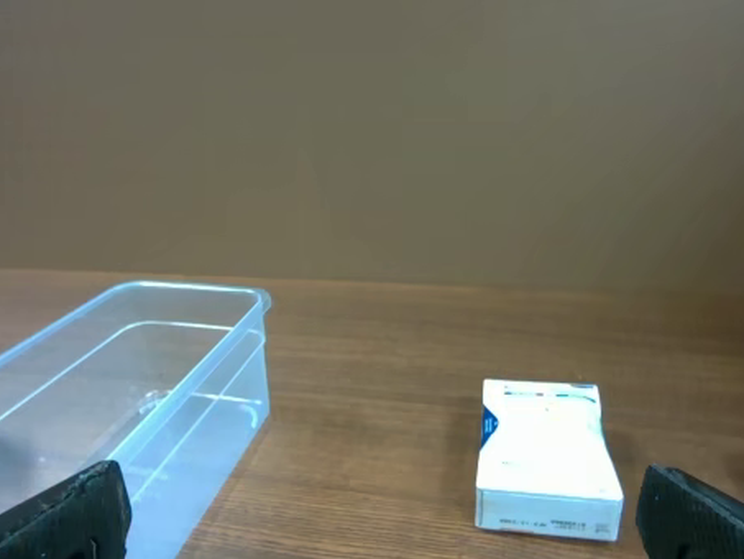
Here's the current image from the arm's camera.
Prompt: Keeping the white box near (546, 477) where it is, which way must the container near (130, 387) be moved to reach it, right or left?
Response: Right.

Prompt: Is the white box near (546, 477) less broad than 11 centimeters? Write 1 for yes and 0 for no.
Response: 1

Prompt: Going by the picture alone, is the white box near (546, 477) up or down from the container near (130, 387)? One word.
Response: Down.

